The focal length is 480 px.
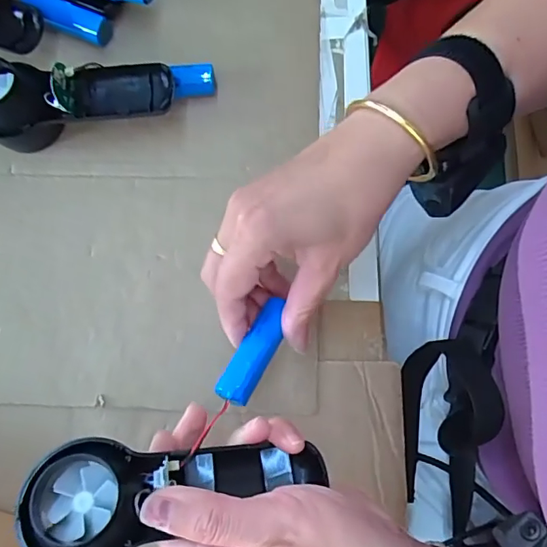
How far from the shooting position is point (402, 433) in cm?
33.6

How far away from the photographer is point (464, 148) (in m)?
0.306

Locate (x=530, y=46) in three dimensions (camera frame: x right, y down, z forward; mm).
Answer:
(144, -127, 276)

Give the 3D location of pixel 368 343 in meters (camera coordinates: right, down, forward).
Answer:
(0.068, 0.051, 0.346)

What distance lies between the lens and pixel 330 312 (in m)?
0.349

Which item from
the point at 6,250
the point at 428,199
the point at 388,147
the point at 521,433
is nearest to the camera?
the point at 388,147

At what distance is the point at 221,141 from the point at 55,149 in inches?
5.22

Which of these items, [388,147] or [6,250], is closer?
[388,147]

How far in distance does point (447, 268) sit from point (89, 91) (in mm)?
312

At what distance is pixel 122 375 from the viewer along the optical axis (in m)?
0.338

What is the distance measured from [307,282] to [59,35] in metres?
0.310

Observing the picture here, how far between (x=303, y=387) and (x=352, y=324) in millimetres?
57

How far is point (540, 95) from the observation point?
0.984 ft

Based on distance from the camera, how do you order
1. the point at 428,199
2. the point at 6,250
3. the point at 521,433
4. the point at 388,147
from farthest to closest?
the point at 6,250 → the point at 428,199 → the point at 521,433 → the point at 388,147

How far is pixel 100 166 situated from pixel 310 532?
300 mm

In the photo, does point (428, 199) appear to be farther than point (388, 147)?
Yes

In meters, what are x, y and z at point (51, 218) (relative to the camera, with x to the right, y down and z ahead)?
(-0.172, -0.042, 0.369)

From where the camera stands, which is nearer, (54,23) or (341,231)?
(341,231)

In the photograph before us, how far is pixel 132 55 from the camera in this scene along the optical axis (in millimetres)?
408

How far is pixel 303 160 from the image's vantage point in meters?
0.271

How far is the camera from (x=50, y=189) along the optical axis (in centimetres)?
37.3

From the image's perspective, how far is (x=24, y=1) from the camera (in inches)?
15.01

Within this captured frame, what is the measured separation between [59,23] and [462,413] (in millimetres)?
429
